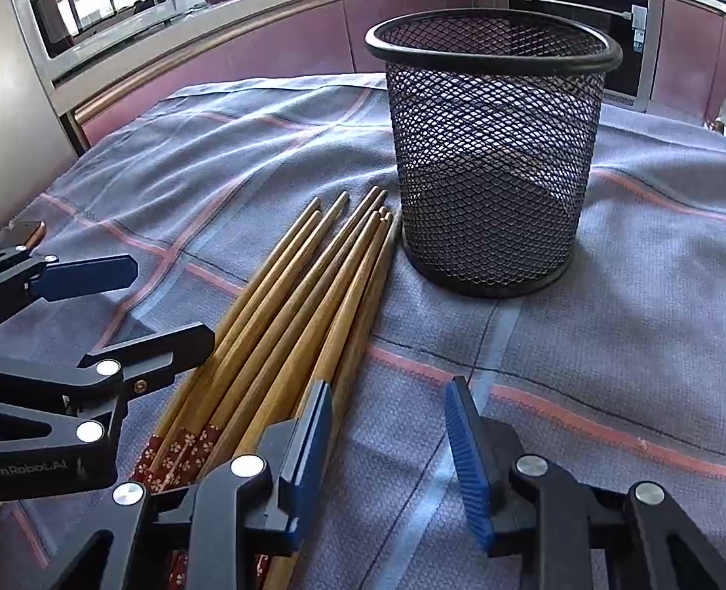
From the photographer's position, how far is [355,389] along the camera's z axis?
0.143 metres

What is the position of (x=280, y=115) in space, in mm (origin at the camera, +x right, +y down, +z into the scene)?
(-70, -149, 307)

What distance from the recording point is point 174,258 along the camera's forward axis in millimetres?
207

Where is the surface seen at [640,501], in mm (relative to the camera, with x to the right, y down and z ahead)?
(55, 42, 59)

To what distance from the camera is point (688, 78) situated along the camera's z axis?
53.28 inches

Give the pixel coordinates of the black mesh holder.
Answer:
(491, 154)

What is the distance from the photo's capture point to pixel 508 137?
11.1cm

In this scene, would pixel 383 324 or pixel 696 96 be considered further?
pixel 696 96

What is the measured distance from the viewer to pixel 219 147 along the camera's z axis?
28.9 centimetres

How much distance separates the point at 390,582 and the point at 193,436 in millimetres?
85

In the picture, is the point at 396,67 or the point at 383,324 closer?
the point at 396,67

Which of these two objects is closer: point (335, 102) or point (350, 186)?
point (350, 186)

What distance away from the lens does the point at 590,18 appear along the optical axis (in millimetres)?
1472

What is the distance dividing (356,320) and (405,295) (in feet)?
0.078

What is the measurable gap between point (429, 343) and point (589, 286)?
7.6 centimetres

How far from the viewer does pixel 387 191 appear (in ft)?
0.704

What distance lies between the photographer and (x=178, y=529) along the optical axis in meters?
0.064
